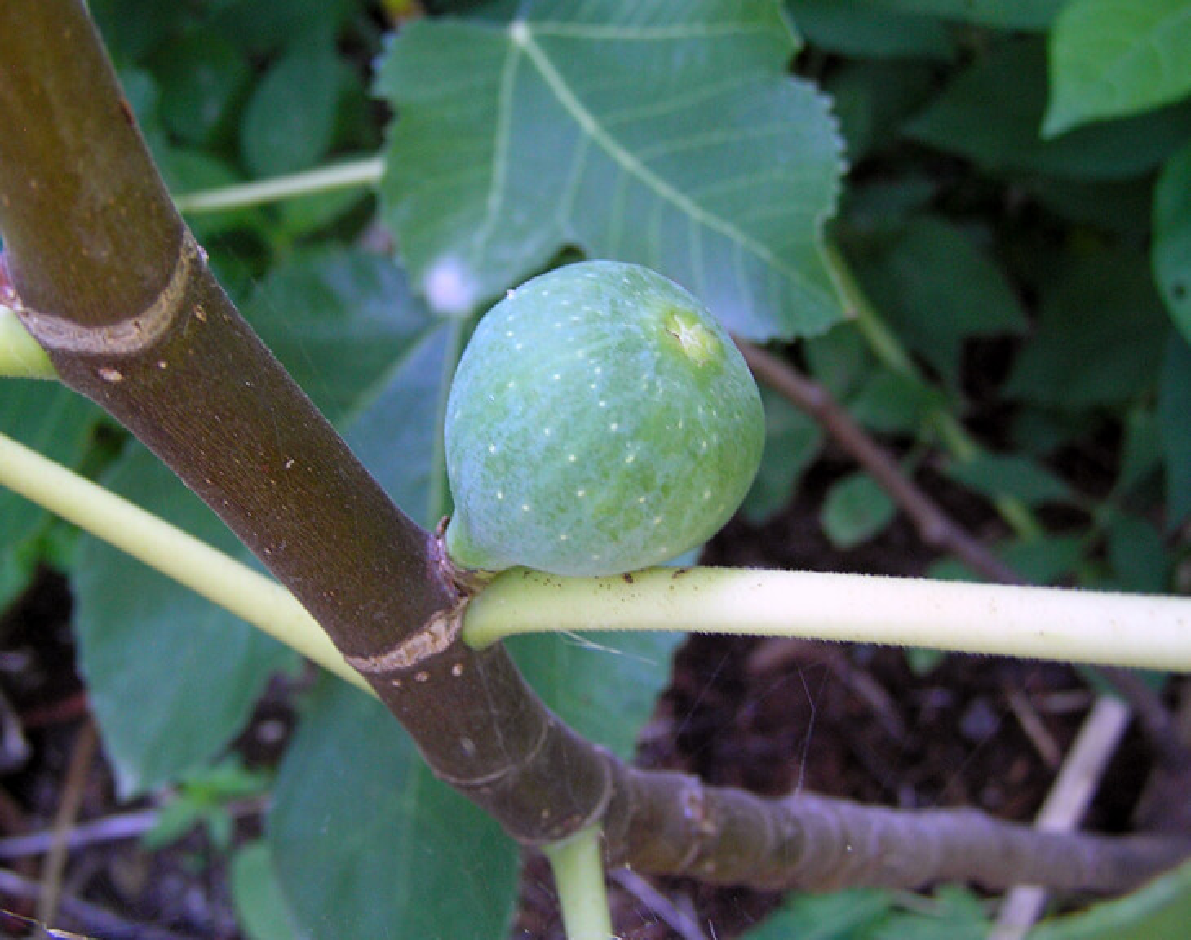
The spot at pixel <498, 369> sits 14.1 cm from the camera.
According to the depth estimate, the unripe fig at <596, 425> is 13.7 cm from the camera.
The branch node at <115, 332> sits 12.9 cm from the camera.
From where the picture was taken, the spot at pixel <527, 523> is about 14.0 cm away.
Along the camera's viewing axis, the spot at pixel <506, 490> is 14.1 cm out.
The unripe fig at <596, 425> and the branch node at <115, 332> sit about 4.0 cm from each other.
